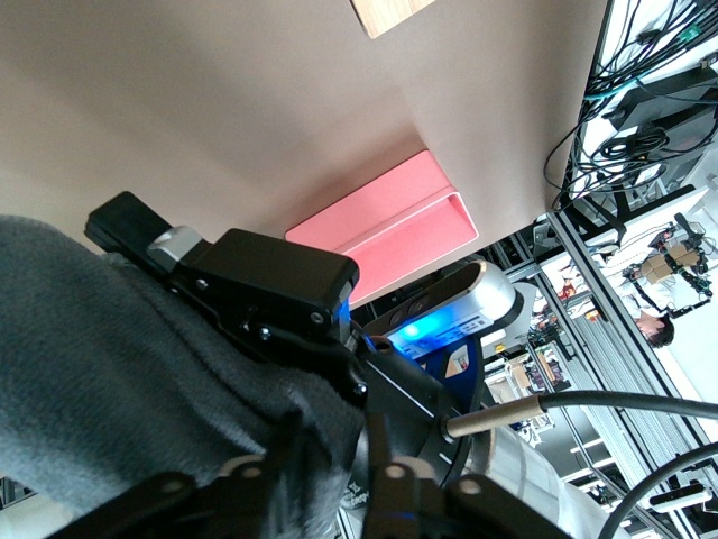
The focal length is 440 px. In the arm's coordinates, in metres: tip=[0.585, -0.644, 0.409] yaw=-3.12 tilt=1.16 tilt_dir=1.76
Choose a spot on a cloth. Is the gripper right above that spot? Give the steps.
Cloth: pixel (123, 390)
Going straight down, the gripper lands at: (335, 438)
Offset right in the picture ≈ -0.057 m
Offset up in the picture ≈ 0.030 m
Picture right, in the arm's axes = (cos(yaw), sin(yaw)) = (cos(-3.12), sin(-3.12)) = (-1.000, -0.022)
Picture up, in the arm's axes = (-sin(yaw), cos(yaw)) = (0.022, -1.000)
Move = offset right × picture right + offset up × picture up = -0.057 × (-1.000, -0.022) + 0.030 × (0.022, -1.000) = (0.058, -0.029) m
Target = tip + move = (0.585, -0.644) + (0.058, -0.029) = (0.643, -0.673) m
Distance to move = √(0.058² + (-0.029)²) = 0.065 m
Lined up (within 0.02 m)? 0.065 ≥ 0.02, so no
